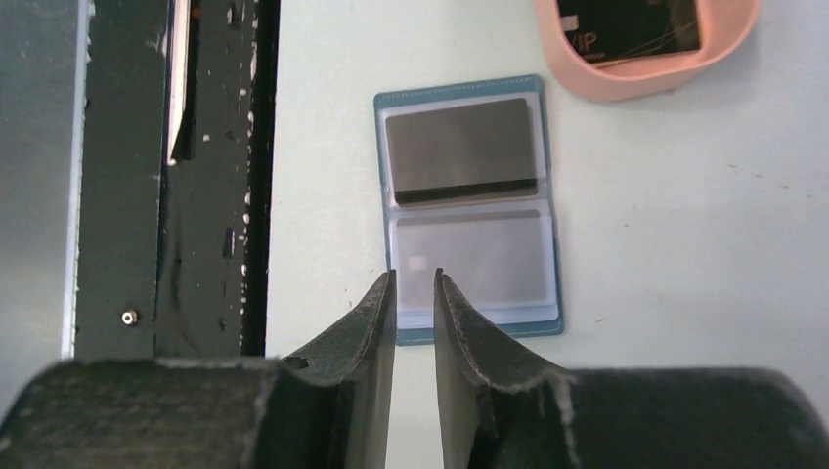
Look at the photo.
What's the camera depth reading for the pink tray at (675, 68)? Reply in plain English. 247 millimeters from the camera.
Robot, is the card holder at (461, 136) under 200 millimeters from your finger tips? Reply YES or NO. YES
Tell me the sideways distance I'd have to cover to line up with the pink tray. Reply in plain English. Probably 154 millimeters right.
